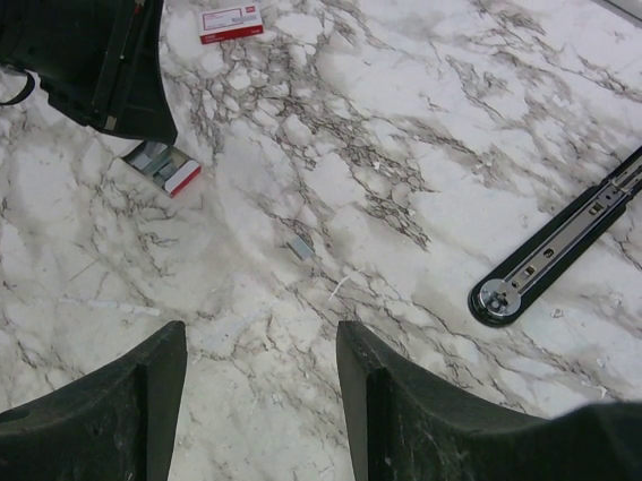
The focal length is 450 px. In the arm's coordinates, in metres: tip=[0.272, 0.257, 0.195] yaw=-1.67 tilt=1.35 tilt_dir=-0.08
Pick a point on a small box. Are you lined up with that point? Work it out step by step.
Small box: pixel (228, 23)
Spot straight below the gripper: (293, 417)
Offset right in the picture ≈ -0.058 m
Offset up in the picture ≈ 0.406 m
Picture right, in the arm's axes = (cos(yaw), sin(yaw)) = (cos(-1.67), sin(-1.67)) = (-0.099, -0.995)
Picture up, in the arm's axes = (-sin(yaw), cos(yaw)) = (0.995, -0.099)
Move = offset right × picture right + offset up × picture up = -0.058 × (-0.099, -0.995) + 0.406 × (0.995, -0.099) = (0.410, 0.018) m
Target = tip + move = (0.272, 0.257) + (0.410, 0.018) = (0.682, 0.275) m
Distance to move = √(0.410² + 0.018²) = 0.410 m
Lined up (within 0.02 m)? 0.410 ≥ 0.02, so no
